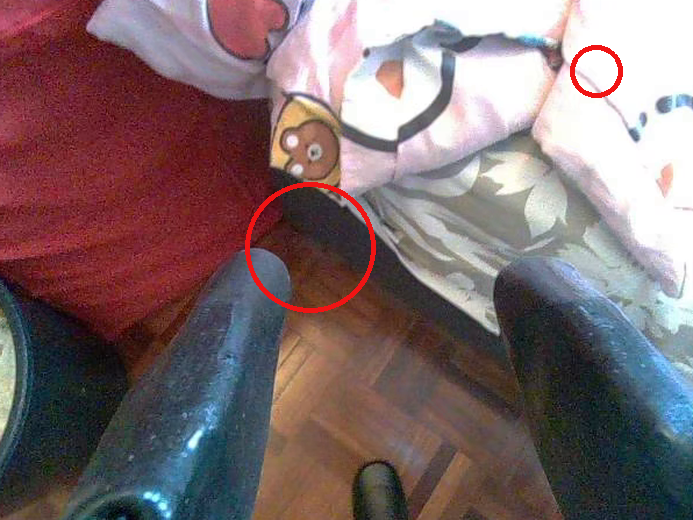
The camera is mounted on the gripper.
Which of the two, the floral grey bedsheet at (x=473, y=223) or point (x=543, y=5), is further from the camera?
The floral grey bedsheet at (x=473, y=223).

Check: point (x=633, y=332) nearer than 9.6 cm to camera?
Yes.

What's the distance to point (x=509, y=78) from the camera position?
29.8 cm.

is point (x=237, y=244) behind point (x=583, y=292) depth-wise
Yes.

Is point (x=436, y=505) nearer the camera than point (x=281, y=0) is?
No.

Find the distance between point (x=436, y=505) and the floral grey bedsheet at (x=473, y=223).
44.1 cm.

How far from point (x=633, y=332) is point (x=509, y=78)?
27.1 cm.

